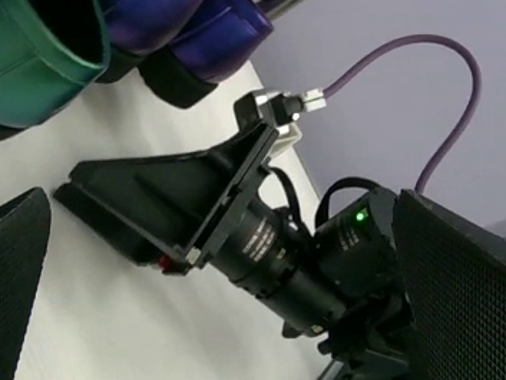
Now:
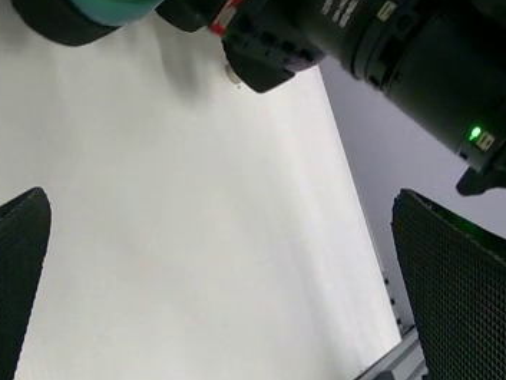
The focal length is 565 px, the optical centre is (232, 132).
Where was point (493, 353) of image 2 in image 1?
on the gripper
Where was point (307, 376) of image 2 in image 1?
[281, 377]
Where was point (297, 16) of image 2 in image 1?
moved
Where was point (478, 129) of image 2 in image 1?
moved
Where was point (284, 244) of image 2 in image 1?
hidden
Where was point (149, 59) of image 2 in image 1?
hidden
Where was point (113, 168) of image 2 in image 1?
hidden
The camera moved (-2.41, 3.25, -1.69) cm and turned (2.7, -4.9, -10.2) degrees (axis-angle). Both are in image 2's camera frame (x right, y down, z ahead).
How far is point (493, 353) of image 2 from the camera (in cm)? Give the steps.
In image 1: it moves with the camera, so can't triangulate
Depth ≈ 9.4 cm
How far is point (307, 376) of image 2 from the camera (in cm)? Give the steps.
In image 1: (281, 377)
Lens distortion: small
With the camera's turn undone = (281, 377) rotated by (-2.7, 4.9, 10.2) degrees = (283, 421)
Shift in y = 421 - 376 = 45 px
Pixels from centre = 421 - 132 = 289 px
Depth = (focal length * move down - pixels from centre * move ahead) / shift = (565 * 3.25 - 289 * (-1.69)) / 45 = (1836.25 - (-488.41)) / 45 = 2324.66 / 45 = 51.7 cm
